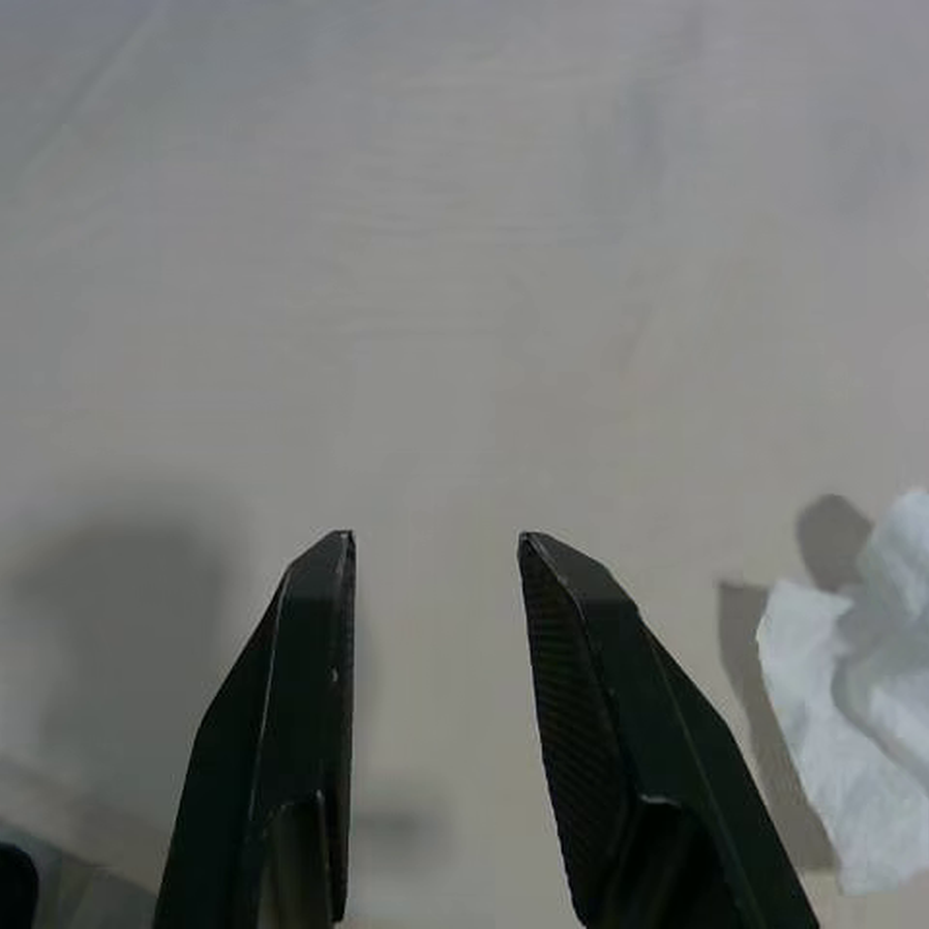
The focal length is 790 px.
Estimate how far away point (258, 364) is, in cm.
27.6
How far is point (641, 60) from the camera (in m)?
0.348
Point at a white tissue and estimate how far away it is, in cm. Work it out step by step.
Location: (877, 672)
Edges: (873, 533), (873, 889)
Span in pixels = 889 - 533 = 356 px
Actual span: about 8.9 cm
Distance = focal length * actual span / span in pixels = 790 * 8.9 / 356 = 19.8 cm
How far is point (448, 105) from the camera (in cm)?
33.8
